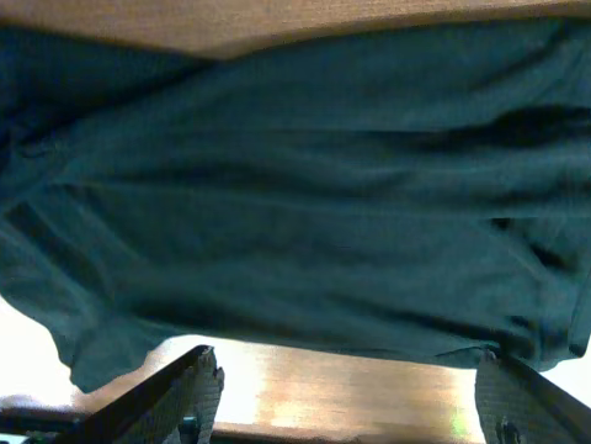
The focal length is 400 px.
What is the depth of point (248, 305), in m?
0.381
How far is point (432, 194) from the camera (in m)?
0.296
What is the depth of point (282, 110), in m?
0.296
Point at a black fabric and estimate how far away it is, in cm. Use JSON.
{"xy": [319, 195], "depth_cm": 31.7}
